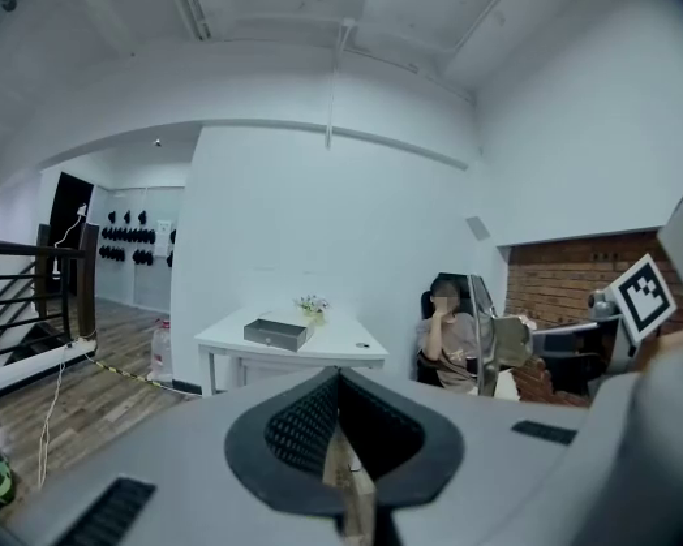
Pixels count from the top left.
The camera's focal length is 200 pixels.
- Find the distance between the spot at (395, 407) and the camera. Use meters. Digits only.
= 0.07
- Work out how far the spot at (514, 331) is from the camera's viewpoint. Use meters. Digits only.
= 0.17
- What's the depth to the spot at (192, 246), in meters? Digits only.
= 1.21
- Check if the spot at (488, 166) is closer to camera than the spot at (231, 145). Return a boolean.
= false
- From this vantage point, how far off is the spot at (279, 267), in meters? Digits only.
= 1.31
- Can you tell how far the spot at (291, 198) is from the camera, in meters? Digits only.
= 1.31
